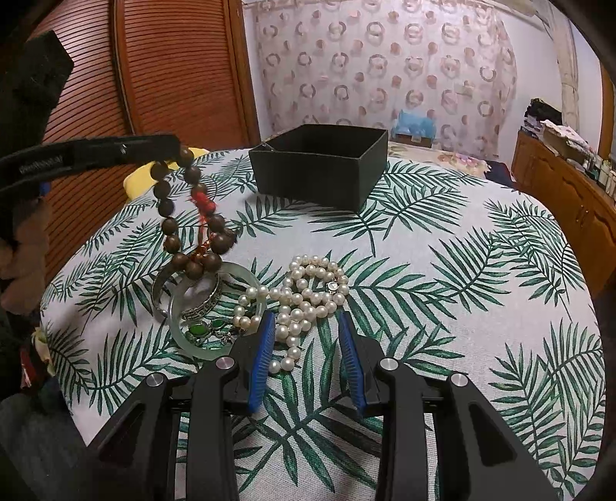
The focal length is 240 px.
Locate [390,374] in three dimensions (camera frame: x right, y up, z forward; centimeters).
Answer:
(2.8, -3.8, 7.0)

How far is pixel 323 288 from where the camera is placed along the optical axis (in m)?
0.165

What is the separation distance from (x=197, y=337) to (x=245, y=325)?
1.49 inches

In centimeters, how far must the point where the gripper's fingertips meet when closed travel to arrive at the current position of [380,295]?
5.7

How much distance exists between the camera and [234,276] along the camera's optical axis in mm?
174

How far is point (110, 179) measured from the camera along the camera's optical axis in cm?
63.0

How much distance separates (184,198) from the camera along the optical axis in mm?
305

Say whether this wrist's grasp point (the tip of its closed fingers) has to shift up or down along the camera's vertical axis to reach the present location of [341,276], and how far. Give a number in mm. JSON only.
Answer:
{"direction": "up", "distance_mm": 25}

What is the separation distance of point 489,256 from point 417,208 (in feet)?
0.299

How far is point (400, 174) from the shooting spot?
0.934 ft

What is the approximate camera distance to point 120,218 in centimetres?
30.5

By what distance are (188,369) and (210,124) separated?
4.075 feet

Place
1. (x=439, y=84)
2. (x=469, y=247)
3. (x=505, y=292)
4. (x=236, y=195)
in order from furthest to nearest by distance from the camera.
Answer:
(x=439, y=84) → (x=236, y=195) → (x=469, y=247) → (x=505, y=292)

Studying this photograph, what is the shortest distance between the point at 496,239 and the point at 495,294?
0.076 meters

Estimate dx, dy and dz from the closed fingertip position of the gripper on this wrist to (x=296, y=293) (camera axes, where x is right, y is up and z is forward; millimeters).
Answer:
(-8, 15, 25)

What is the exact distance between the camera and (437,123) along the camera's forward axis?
1.537 metres

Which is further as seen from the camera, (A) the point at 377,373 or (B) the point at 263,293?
(B) the point at 263,293

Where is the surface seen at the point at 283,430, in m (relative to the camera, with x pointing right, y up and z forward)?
(-0.012, -0.088, 0.099)

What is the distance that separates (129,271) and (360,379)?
0.247 m

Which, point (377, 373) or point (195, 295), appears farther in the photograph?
point (195, 295)

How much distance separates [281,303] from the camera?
0.501ft

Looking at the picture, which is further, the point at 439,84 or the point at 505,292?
the point at 439,84

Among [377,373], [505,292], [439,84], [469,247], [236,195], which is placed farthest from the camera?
[439,84]

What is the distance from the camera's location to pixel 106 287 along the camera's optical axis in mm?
188

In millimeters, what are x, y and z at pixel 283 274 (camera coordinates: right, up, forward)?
(-18, -11, 179)

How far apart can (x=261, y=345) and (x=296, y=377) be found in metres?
0.044

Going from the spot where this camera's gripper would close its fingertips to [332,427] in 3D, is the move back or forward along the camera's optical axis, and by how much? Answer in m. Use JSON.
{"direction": "back", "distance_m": 0.031}
